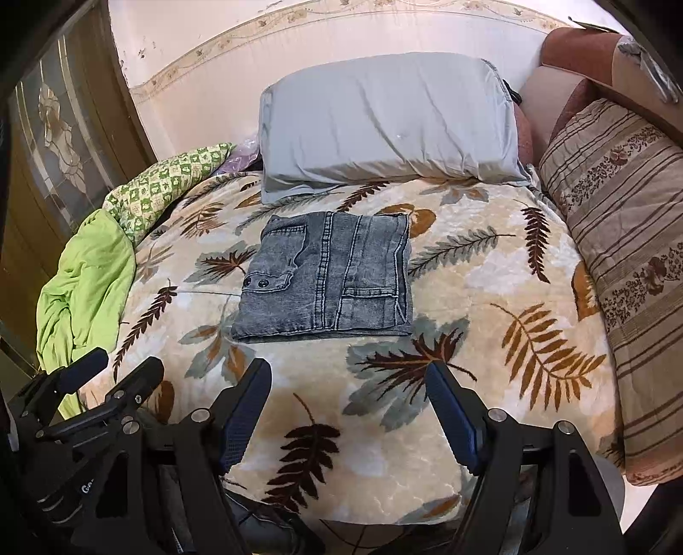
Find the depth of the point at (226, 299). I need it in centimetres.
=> Approximately 40.5 cm.
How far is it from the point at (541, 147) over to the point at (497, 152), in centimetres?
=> Approximately 24.5 cm.
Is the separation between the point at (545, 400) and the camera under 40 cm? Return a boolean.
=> True
